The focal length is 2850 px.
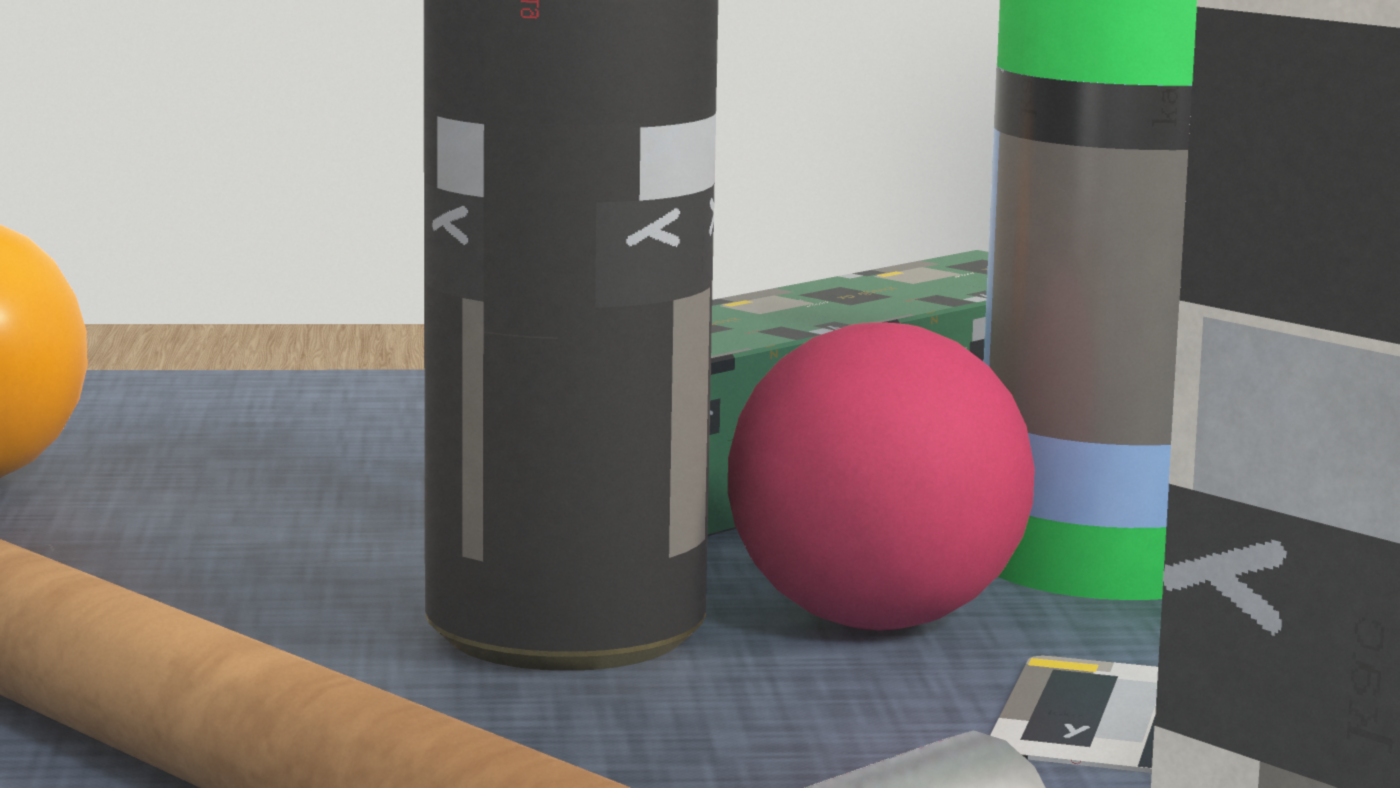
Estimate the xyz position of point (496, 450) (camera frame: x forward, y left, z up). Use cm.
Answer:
(51.0, 3.6, -1.0)

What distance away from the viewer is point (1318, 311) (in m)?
0.276

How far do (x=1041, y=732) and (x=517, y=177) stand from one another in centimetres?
13.2

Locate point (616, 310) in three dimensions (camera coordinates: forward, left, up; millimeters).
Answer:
(503, 15, 15)

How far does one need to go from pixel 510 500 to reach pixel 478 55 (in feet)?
0.260

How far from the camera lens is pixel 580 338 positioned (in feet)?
1.648

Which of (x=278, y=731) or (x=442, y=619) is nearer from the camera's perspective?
(x=278, y=731)

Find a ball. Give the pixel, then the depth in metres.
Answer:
(880,476), 0.516 metres

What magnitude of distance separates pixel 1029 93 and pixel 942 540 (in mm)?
96

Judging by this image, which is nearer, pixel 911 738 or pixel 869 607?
pixel 911 738

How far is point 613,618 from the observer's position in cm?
51.6

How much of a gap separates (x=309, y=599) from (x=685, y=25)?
142 mm

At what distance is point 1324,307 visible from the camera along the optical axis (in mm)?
275

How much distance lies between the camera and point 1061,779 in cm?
47.1

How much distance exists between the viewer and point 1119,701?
1.664 feet

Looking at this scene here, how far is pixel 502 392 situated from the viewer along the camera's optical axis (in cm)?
50.7

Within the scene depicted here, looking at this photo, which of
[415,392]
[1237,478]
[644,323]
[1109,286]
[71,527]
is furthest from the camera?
[415,392]

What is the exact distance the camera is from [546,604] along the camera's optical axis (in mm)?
513
